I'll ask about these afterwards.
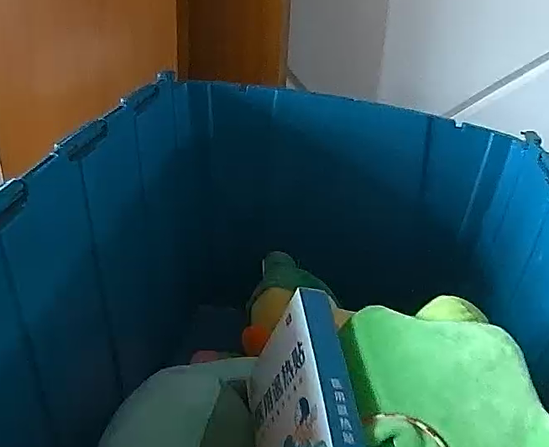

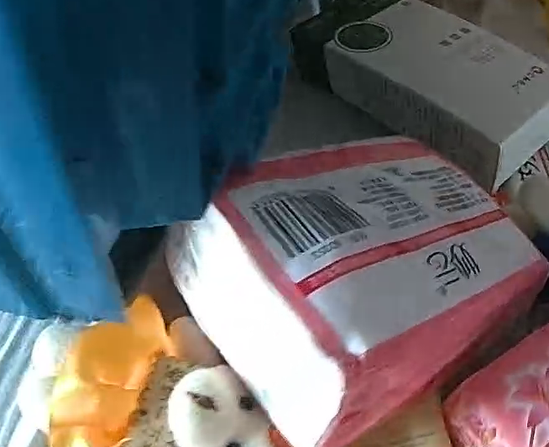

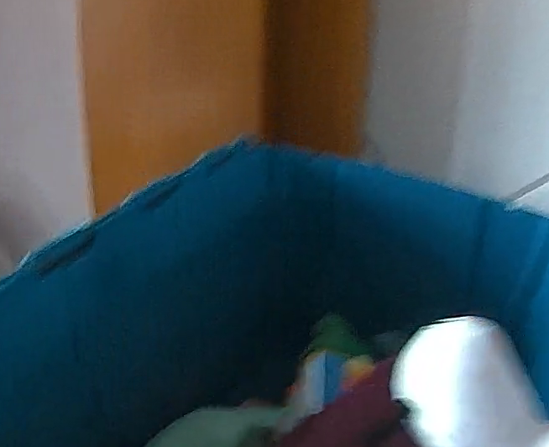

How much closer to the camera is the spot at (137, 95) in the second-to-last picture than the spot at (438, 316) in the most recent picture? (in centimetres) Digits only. 50.3
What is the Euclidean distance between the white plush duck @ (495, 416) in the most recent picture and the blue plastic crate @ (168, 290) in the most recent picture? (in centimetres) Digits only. 31.4
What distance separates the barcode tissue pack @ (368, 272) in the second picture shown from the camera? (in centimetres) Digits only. 13.7
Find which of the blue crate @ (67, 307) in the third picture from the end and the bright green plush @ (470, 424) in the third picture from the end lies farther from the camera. blue crate
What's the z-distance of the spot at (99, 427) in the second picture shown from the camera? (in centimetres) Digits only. 15.1
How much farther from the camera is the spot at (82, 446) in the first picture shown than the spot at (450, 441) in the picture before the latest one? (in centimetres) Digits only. 18.1
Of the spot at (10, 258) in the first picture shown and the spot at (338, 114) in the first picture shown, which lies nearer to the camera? spot at (10, 258) in the first picture shown
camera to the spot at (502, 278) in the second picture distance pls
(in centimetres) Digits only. 15.7
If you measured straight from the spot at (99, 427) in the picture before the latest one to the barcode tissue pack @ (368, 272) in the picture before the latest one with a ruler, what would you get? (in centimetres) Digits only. 9.9
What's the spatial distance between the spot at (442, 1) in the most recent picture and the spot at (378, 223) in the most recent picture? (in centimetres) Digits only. 35.5
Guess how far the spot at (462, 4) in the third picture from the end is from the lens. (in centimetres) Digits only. 65.1
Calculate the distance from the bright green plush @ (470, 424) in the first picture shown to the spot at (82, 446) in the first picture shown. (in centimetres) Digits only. 28.7
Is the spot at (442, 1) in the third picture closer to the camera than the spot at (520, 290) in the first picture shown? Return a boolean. False
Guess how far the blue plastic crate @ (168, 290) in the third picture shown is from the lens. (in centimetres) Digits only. 44.5
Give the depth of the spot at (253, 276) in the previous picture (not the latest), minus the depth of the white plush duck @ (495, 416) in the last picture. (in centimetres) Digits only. -6.4
